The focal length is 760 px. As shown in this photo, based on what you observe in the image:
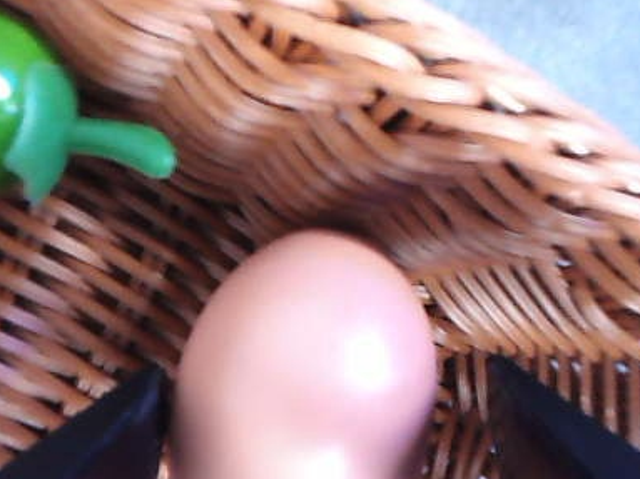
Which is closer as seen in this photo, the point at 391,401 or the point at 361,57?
the point at 361,57

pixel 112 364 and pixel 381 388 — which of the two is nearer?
pixel 381 388

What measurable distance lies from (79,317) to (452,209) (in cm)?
7.6

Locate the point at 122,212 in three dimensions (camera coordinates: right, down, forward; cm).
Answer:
(-3.8, -0.5, 14.6)

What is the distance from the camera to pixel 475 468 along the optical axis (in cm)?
15.6

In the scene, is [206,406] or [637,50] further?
[637,50]

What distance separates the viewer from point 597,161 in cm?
10.5

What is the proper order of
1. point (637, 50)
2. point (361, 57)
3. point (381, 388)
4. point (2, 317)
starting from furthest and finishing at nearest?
point (637, 50) > point (2, 317) > point (381, 388) > point (361, 57)

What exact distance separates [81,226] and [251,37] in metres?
0.061

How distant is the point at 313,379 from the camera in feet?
0.382

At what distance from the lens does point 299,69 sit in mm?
104

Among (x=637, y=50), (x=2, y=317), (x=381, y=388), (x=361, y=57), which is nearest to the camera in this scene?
(x=361, y=57)

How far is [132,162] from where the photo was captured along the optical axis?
115mm

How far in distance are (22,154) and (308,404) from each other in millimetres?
56

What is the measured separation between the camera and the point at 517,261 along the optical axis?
0.127 metres

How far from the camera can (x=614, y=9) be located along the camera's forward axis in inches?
6.61

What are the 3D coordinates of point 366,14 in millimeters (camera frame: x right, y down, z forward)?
(6, -29, 96)

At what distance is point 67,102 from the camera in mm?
115

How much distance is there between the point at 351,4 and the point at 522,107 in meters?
0.027

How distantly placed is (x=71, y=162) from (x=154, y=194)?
16 millimetres

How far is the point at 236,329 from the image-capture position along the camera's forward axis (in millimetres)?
121

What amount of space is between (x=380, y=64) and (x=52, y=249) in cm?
8.1

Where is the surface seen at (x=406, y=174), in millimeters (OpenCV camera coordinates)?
(13, -10, 114)
